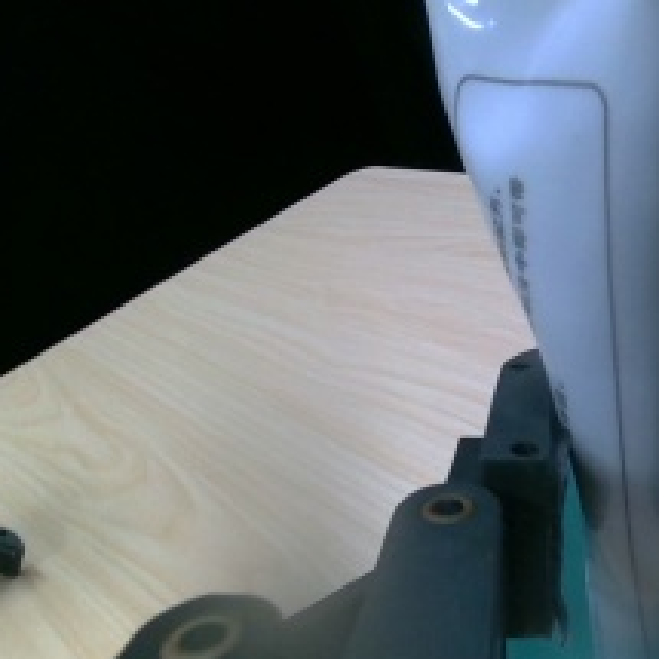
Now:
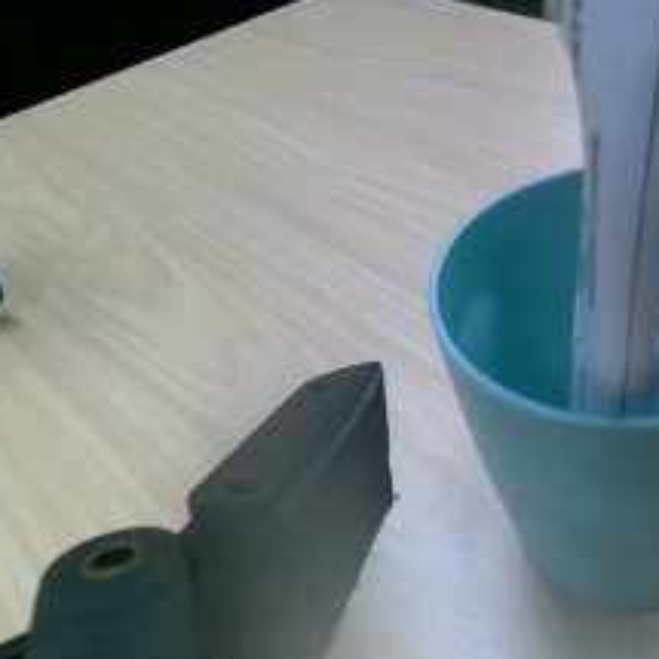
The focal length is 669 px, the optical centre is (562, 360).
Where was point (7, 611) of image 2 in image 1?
out of view
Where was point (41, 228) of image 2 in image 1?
[70, 463]
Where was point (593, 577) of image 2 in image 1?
out of view
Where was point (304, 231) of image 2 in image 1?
[321, 434]
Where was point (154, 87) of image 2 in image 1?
[180, 300]
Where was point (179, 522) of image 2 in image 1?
out of view
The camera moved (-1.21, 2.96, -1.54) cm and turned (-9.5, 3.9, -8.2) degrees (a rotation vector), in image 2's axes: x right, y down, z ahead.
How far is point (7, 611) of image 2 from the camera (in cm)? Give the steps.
Match in image 1: out of view, so can't triangulate
Depth by eye ≈ 21.1 cm
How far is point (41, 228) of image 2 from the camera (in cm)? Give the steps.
Match in image 1: (70, 463)
Lens distortion: too large to triangulate
Depth by eye ≈ 36.5 cm
